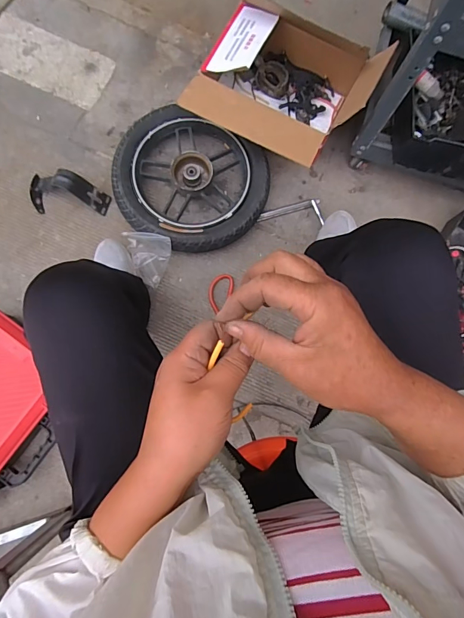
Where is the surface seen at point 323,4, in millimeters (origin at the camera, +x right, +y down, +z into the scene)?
(254, -844, 1075)

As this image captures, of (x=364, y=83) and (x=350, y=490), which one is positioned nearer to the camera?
(x=350, y=490)

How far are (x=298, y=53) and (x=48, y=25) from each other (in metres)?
0.659

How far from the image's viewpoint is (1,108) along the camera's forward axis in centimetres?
97.8

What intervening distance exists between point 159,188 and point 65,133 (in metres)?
0.272

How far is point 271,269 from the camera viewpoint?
0.276m

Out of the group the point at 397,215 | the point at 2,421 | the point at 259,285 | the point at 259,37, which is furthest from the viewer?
the point at 397,215

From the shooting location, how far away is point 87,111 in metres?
0.990

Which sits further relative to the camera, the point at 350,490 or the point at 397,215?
the point at 397,215

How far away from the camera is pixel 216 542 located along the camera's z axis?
0.225 m

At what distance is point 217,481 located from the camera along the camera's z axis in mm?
295

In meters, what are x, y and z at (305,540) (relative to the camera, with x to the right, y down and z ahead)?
(0.047, 0.146, 0.239)

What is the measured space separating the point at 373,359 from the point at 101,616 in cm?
20.5

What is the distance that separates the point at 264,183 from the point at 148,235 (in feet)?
0.962

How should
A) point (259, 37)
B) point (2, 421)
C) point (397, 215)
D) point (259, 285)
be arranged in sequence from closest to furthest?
1. point (259, 285)
2. point (2, 421)
3. point (259, 37)
4. point (397, 215)

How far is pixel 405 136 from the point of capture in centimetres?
79.4

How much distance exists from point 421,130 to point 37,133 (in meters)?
0.914

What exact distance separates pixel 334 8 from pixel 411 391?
1.225m

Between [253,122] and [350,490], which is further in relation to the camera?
[253,122]

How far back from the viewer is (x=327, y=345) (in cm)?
24.2

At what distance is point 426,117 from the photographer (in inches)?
33.18

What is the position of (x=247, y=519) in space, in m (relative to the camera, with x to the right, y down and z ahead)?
(0.010, 0.141, 0.253)

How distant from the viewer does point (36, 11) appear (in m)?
1.030
